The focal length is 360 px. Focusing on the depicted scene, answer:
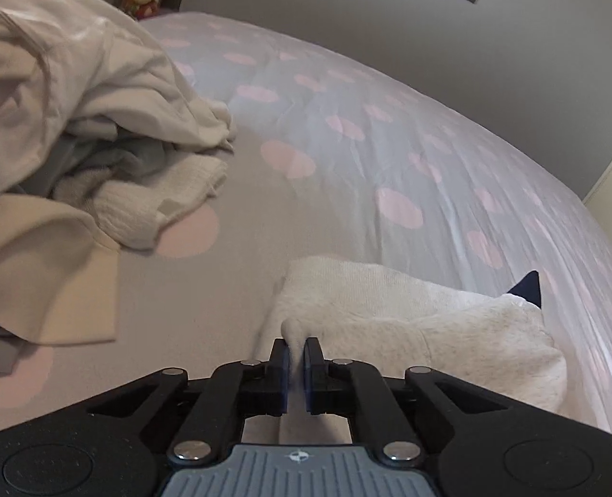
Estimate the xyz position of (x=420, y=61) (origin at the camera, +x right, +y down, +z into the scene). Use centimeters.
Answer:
(62.2, -101.3, 166.7)

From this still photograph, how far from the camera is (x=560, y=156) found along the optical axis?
6.078 ft

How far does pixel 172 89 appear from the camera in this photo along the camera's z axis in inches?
11.38

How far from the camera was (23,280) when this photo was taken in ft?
0.502

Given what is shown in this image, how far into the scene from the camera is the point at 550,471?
1.73 inches

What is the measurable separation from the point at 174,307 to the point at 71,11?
9.34 inches

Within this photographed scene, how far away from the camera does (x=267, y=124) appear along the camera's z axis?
46.0cm

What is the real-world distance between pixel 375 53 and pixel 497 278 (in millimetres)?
1669

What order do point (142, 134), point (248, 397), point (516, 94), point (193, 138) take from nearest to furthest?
point (248, 397) → point (142, 134) → point (193, 138) → point (516, 94)

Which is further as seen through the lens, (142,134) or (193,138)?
(193,138)

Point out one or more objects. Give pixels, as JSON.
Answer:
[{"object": "light grey fleece garment", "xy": [430, 324]}]

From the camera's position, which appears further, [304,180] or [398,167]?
[398,167]

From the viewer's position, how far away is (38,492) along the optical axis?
3.6 centimetres

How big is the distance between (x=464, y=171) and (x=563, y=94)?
175.2 cm

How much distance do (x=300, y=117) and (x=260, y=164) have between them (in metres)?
0.172

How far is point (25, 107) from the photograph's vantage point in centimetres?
15.0

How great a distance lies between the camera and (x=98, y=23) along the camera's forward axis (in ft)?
0.630

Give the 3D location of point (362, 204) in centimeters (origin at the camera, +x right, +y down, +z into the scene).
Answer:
(6.4, -5.0, 40.1)
